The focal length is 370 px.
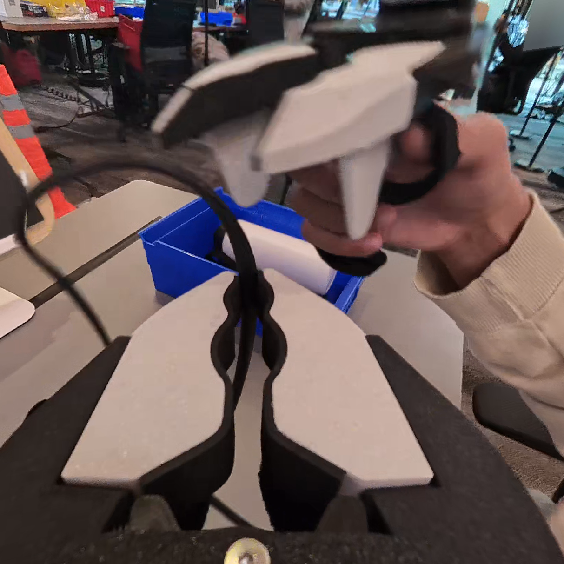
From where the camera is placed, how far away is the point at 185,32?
282.8 cm

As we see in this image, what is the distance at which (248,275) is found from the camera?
12.8 cm

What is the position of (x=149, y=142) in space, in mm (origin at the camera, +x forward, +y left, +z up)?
(3093, 1109, 1134)

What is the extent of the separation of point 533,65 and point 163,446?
453.2 cm

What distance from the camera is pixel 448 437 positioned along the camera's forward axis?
71mm

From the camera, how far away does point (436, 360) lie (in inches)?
21.30

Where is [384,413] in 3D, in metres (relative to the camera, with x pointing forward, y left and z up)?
(0.075, -0.020, -0.027)

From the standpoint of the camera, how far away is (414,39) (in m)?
0.161

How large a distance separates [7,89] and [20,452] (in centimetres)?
211.7

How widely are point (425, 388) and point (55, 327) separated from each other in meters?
0.535

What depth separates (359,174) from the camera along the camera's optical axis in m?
0.134

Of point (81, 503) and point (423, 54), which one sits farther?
point (423, 54)

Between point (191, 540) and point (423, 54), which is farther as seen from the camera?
point (423, 54)

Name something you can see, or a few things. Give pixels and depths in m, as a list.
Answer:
- white roll (280,258): 0.600 m

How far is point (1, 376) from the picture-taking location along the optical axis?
0.415 meters

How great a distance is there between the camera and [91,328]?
1.628 ft

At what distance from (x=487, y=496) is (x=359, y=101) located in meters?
0.100
